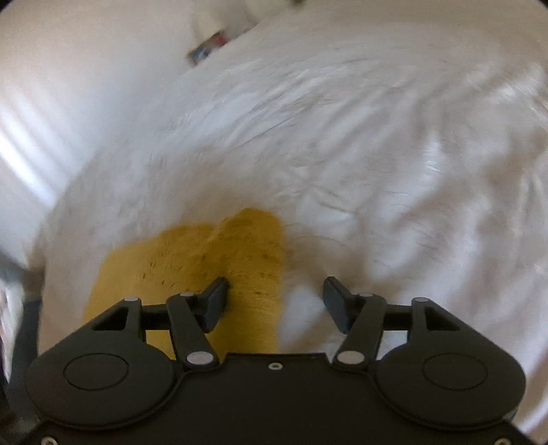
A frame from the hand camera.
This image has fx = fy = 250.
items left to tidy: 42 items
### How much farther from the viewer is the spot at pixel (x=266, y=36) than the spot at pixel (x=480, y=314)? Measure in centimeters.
64.3 cm

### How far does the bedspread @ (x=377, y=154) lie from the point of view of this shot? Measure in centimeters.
19.1 cm

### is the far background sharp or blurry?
the far background is blurry and out of focus.

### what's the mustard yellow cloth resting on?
rumpled whitish fabric

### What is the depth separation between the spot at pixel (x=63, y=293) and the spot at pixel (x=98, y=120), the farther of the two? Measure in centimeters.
85.9 cm

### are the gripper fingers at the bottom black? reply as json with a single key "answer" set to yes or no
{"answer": "yes"}

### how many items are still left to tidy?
there are 42 items left to tidy.

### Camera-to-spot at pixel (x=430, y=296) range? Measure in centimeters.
11.3 cm

